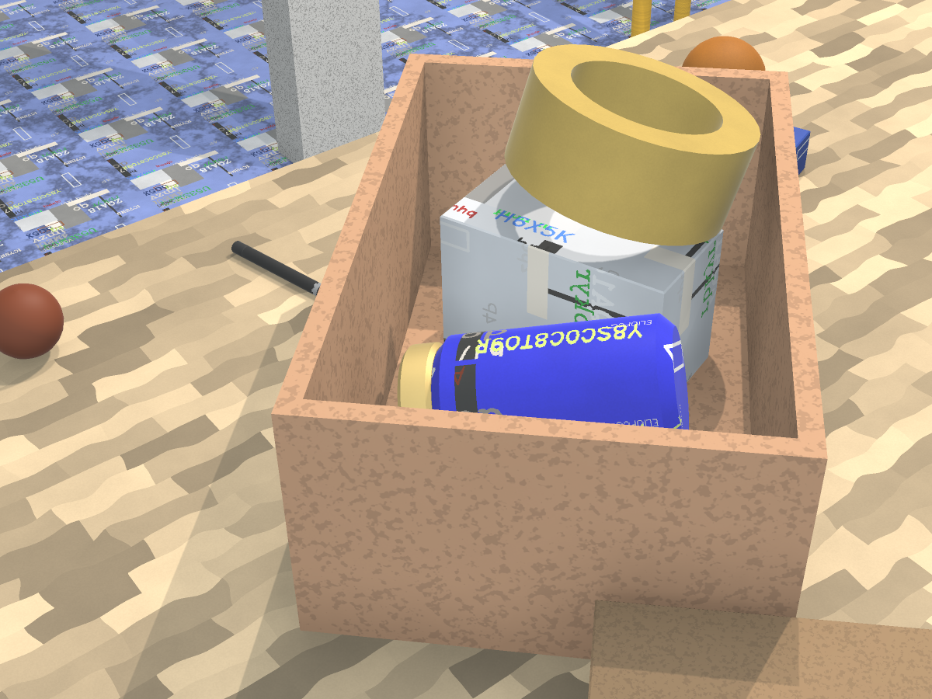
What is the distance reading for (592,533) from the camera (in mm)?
515

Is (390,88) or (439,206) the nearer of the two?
(439,206)

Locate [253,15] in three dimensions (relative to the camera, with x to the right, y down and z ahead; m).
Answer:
(-0.428, -0.671, 2.746)

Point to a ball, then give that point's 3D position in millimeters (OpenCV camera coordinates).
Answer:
[29,321], at (-224, -15, 698)

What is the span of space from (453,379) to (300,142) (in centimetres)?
170.6

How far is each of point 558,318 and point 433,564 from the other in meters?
0.173

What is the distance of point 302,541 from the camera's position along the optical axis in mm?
541

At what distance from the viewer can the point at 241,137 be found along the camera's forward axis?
2.351 meters

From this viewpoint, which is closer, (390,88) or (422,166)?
(422,166)

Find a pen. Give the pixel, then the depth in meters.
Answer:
(276, 267), 0.776 meters

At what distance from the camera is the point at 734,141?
62.9 centimetres

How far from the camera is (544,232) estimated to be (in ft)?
2.171

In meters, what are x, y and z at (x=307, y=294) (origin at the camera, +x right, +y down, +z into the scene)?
(-0.089, -0.031, 0.766)

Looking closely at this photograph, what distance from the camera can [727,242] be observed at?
0.769 metres

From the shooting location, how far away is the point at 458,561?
1.756ft

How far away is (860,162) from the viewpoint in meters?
0.872

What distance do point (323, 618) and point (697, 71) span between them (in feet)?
1.137

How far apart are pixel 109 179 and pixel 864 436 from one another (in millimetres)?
1792

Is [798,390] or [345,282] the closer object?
[798,390]
